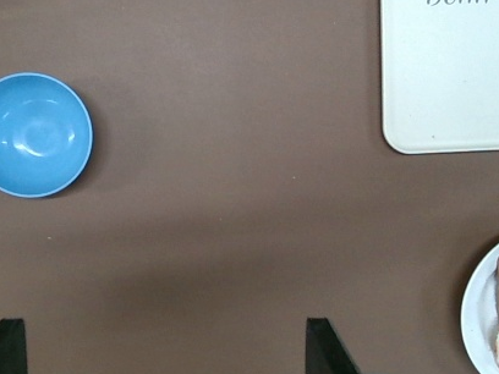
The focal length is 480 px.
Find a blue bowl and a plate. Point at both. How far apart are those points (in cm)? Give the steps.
Blue bowl: at (29, 133), depth ≈ 54.4 cm
Plate: at (481, 322), depth ≈ 56.8 cm
Difference across the image ≈ 58.2 cm
Depth difference = 56.8 - 54.4 = 2.4 cm
Distance = sqrt(difference across the image^2 + depth difference^2) = sqrt(58.2^2 + 2.4^2) = 58.2 cm
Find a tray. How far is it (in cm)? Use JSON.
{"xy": [486, 42], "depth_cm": 57.0}
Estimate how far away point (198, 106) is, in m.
0.562
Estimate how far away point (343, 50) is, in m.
0.565
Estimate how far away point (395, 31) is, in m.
0.565
